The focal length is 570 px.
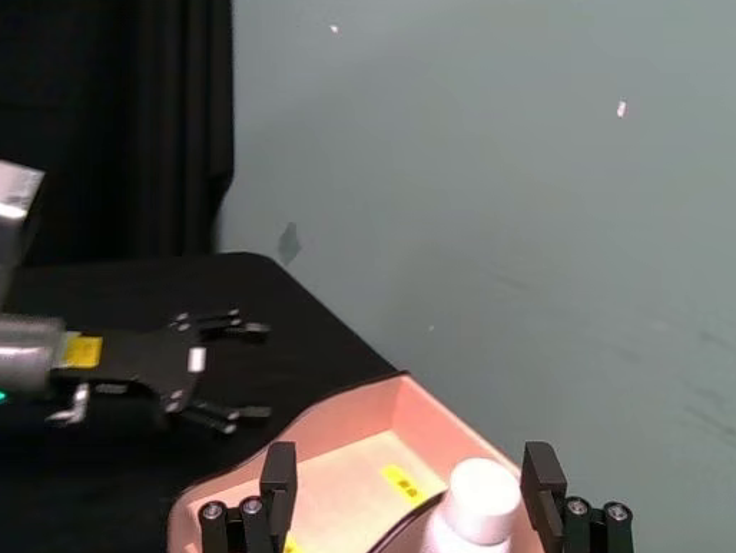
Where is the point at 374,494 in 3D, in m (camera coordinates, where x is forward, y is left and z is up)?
(0.400, -0.005, -0.156)

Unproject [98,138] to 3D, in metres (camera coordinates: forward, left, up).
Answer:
(0.942, 0.446, 0.229)

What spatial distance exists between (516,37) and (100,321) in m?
0.565

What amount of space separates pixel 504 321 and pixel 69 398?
39.1 centimetres

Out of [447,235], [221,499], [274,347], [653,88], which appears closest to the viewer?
[221,499]

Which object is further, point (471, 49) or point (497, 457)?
point (471, 49)

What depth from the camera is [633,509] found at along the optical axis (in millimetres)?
476

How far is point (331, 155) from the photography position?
2.582 ft

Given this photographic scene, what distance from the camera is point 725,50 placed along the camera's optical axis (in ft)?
1.250

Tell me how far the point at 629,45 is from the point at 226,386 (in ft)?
1.654

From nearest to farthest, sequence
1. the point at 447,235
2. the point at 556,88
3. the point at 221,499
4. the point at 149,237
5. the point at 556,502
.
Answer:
the point at 556,502 → the point at 221,499 → the point at 556,88 → the point at 447,235 → the point at 149,237

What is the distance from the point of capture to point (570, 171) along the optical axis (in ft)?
1.610

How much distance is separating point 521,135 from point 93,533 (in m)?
0.491

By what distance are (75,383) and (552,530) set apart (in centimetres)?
35.2

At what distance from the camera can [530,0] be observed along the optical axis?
1.647 feet

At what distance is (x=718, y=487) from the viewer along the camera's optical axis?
418 millimetres

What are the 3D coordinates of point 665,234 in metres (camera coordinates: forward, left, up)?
(0.429, -0.231, 0.033)

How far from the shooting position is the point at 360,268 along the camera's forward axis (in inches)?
30.12

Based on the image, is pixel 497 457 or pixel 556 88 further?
pixel 556 88

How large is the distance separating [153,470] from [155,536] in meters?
0.071

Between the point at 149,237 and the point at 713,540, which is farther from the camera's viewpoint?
the point at 149,237

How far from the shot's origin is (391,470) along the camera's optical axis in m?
0.424

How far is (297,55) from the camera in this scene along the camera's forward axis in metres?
0.827
